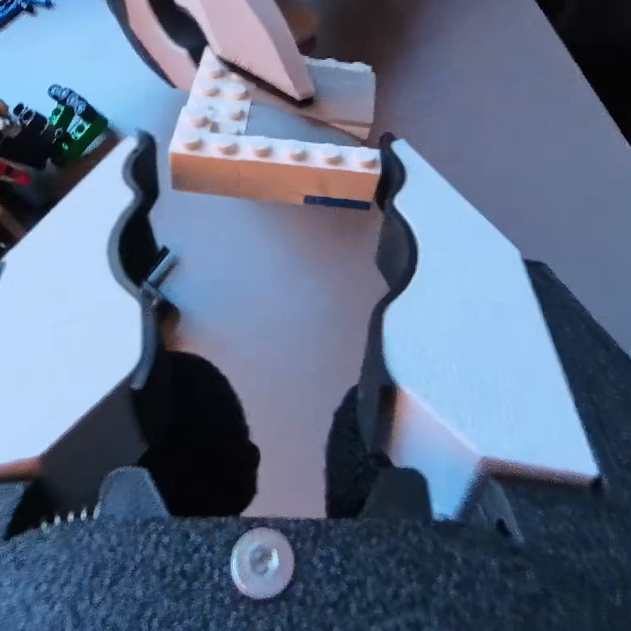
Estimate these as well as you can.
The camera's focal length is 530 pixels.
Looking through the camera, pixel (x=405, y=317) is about 3.4in away.
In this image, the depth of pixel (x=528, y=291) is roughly 3.6in.
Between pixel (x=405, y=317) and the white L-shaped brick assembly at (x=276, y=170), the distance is 2.1in.
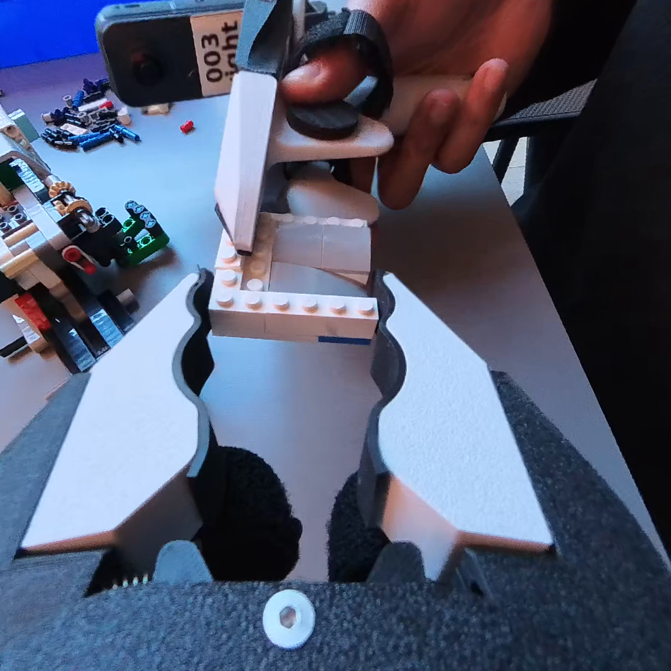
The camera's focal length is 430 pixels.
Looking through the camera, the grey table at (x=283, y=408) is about 7.7in away.
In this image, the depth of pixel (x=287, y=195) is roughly 6.8in.
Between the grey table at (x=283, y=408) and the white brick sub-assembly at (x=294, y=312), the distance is 3.4in.
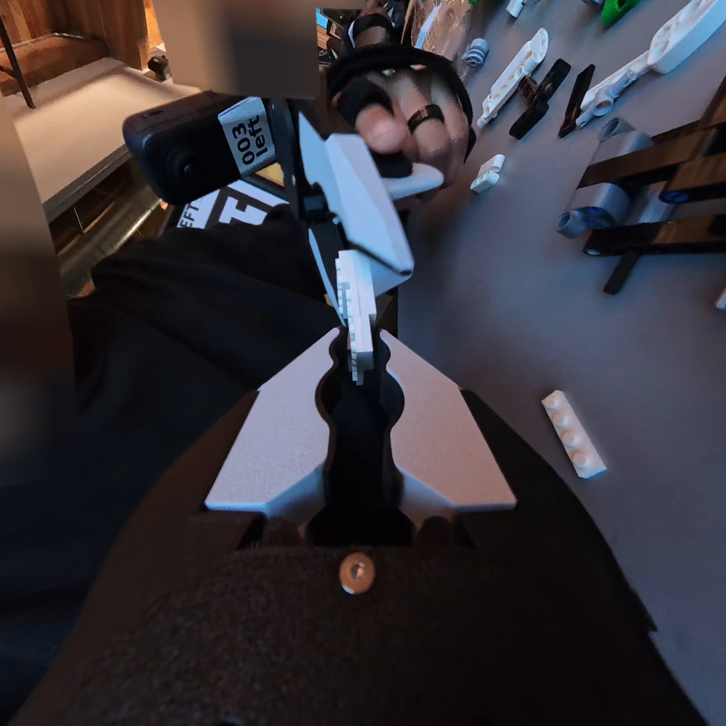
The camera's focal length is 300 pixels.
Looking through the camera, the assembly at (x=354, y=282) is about 5.0in away.
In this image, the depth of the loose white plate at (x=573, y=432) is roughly 4.3in.
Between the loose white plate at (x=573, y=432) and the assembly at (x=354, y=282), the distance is 3.9in.
